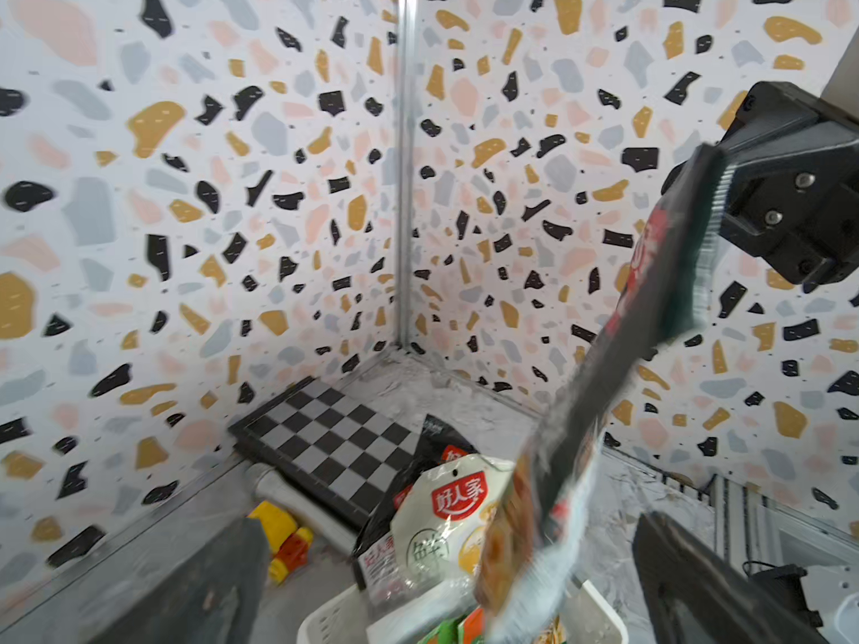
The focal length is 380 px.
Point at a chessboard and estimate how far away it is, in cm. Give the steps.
Location: (339, 449)
Edge pixels: (292, 483), (350, 399)
Size in the image = √((350 − 292)² + (483 − 399)²) = 102 px
True size ≈ 17.4 cm
Distance = focal length × true size ÷ size in the image = 380 × 17.4 ÷ 102 = 64.8 cm
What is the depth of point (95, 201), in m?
0.422
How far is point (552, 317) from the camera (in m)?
0.779
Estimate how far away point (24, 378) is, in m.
0.412
